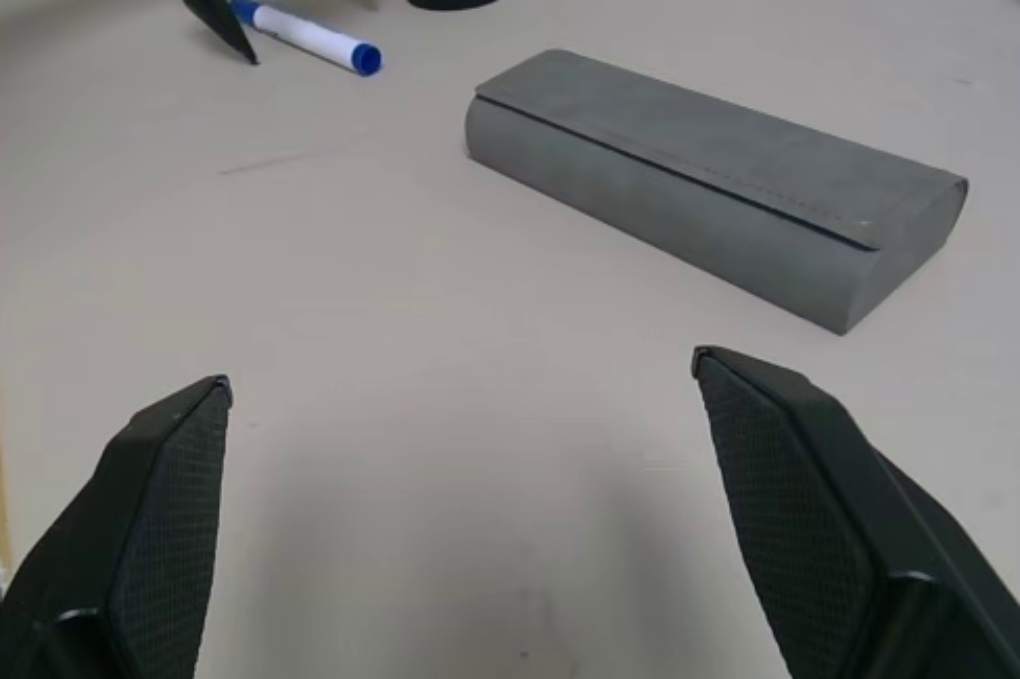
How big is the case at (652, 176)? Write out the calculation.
Physical size ≈ 16.5 cm
Endpoints: (465, 117), (925, 263)
Apparent size = √((925 − 465)² + (263 − 117)²) = 483 px
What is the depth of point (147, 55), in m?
0.44
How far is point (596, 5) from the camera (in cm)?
42.2
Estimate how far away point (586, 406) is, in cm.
22.9
